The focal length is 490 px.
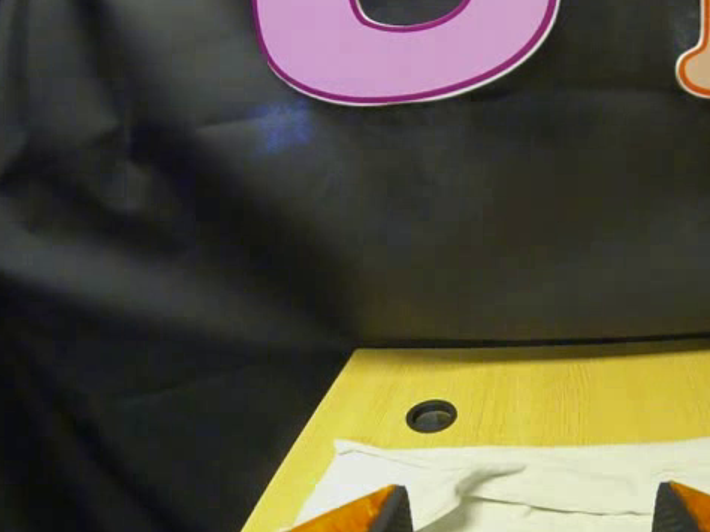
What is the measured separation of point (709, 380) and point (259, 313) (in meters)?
0.518

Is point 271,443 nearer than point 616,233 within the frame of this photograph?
No

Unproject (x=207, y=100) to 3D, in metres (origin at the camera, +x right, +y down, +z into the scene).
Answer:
(-0.162, -0.182, 0.445)

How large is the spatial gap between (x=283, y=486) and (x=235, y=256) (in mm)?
278

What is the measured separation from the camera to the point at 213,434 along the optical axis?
1.975 ft

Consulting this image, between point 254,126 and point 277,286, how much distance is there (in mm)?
205

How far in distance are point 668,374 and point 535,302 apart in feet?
0.566

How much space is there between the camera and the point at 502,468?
1.136 ft

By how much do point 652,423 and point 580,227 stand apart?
0.739 feet

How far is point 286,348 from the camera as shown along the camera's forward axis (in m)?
0.596

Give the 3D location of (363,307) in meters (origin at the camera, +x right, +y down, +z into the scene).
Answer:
(0.009, 0.052, 0.542)

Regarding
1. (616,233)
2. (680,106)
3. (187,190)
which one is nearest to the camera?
(680,106)

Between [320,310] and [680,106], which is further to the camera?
[320,310]

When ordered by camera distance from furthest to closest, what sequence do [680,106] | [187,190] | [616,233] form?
[187,190], [616,233], [680,106]

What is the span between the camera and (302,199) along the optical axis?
1.563 ft

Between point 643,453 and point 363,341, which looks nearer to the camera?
point 643,453

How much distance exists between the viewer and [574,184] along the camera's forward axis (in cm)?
38.3

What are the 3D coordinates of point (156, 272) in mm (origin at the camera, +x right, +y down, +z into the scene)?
(-245, 5, 547)

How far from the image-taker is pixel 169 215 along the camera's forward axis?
1.708 feet

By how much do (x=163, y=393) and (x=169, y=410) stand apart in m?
0.027

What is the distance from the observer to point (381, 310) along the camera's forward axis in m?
0.536

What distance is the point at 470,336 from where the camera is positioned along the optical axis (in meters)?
0.523

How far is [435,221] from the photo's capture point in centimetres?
44.8
